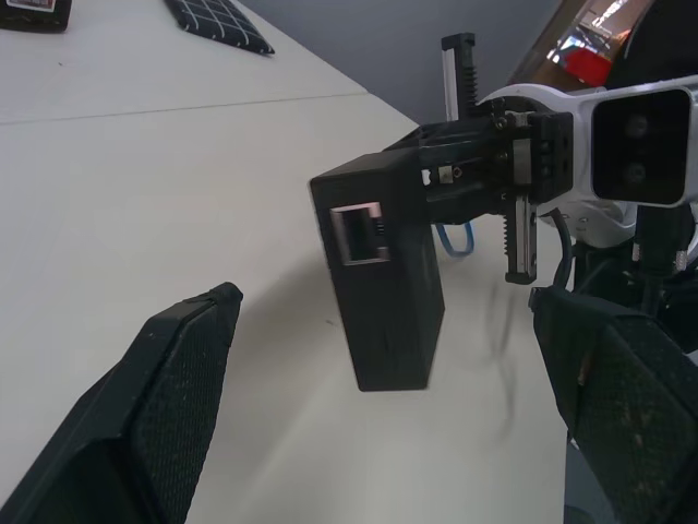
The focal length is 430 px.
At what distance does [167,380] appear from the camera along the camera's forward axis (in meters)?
0.065

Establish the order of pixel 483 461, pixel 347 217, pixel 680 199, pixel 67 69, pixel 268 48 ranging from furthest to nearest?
pixel 268 48 > pixel 67 69 > pixel 483 461 > pixel 680 199 > pixel 347 217

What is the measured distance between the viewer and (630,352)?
67 mm

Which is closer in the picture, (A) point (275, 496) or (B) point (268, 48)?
(A) point (275, 496)

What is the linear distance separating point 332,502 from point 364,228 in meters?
0.130

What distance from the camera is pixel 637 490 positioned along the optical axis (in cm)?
6.5

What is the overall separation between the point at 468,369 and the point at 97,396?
0.261 meters

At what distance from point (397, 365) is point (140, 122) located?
301 millimetres

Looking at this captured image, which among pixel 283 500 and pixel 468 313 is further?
pixel 468 313

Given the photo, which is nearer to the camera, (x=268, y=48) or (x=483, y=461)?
(x=483, y=461)

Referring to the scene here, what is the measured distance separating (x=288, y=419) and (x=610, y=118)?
0.607ft

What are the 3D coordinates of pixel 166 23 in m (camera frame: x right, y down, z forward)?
(-0.217, -0.286, 0.503)

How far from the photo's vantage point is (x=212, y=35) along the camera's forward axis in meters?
0.533

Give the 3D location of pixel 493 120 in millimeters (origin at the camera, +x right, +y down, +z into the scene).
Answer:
(59, -59, 175)

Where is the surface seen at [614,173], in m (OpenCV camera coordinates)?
(0.104, -0.036, 0.168)

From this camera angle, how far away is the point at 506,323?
354 millimetres

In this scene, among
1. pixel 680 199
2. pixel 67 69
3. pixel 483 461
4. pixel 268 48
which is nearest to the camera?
pixel 680 199

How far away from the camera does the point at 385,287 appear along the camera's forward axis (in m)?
0.114

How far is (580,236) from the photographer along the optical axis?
34.5 centimetres

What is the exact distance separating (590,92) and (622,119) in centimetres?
2.5

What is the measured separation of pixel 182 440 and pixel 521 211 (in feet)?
0.508

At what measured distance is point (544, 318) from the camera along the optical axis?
9.7cm

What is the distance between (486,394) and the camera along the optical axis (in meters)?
0.278
